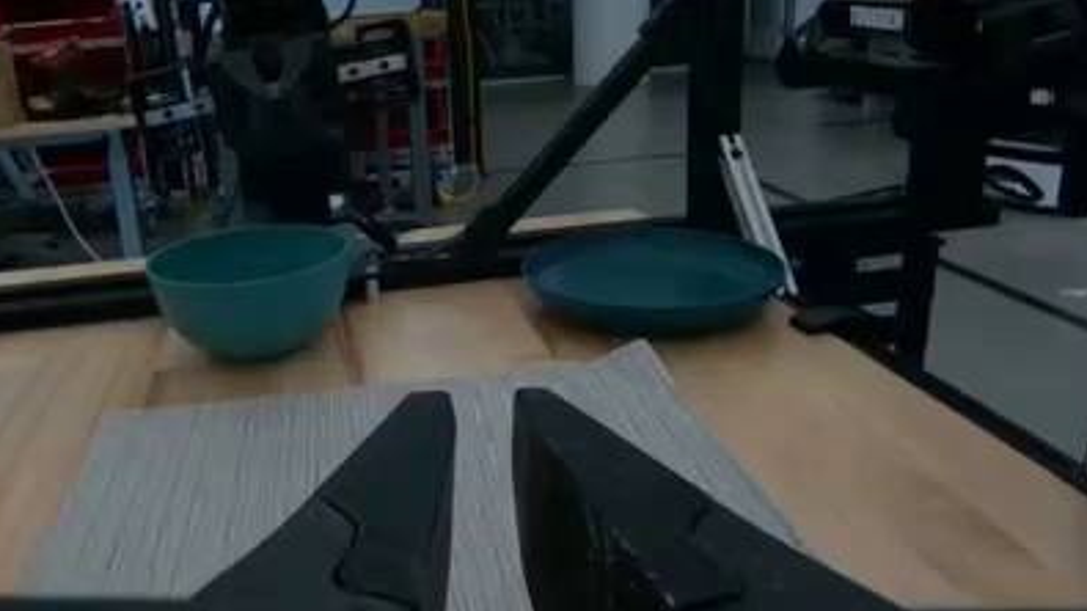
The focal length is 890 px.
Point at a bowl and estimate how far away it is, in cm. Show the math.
Location: (235, 312)
Edge pixels: (155, 294), (342, 294)
Span in pixels = 342 - 155 = 187 px
Actual span: about 12.8 cm
Depth = focal length * actual span / span in pixels = 890 * 12.8 / 187 = 60.9 cm
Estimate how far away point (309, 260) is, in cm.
70.2
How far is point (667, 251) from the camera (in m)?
0.75
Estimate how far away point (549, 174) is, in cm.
77.9
